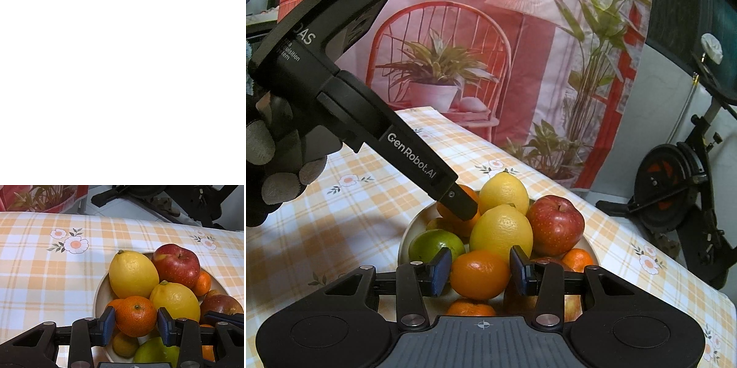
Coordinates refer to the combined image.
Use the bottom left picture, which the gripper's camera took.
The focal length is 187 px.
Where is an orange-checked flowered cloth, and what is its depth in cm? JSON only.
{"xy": [14, 272], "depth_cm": 21.3}
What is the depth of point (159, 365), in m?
0.062
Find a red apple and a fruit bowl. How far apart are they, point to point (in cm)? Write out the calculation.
Red apple: pixel (176, 263), depth ≈ 21.8 cm
Fruit bowl: pixel (99, 297), depth ≈ 20.0 cm
Difference in the image plane ≈ 9.6 cm
Depth difference = 21.8 - 20.0 = 1.8 cm
Distance = √(difference in the image plane² + depth difference²) = √(9.6² + 1.8²) = 9.8 cm
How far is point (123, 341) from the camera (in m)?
0.170
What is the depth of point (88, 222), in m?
0.322
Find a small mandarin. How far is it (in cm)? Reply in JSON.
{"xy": [136, 316], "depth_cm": 14.4}
